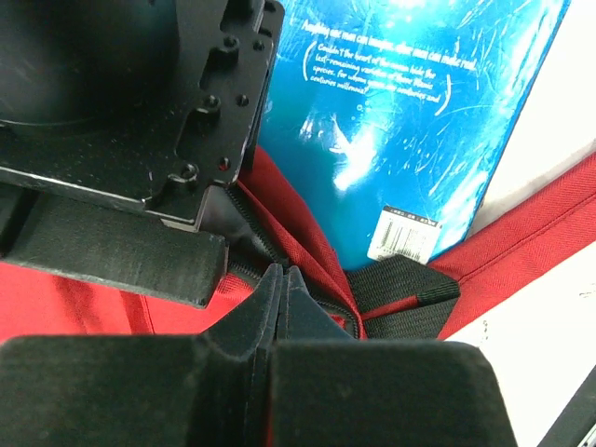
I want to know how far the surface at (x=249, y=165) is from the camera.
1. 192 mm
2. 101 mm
1
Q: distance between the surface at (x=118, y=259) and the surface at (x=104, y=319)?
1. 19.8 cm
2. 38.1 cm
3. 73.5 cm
1
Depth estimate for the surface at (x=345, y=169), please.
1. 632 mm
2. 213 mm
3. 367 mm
2
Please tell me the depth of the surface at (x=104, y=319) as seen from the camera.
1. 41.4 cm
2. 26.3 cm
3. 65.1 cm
2
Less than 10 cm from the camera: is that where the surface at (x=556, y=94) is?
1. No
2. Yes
1
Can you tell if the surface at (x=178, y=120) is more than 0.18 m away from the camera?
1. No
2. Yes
1
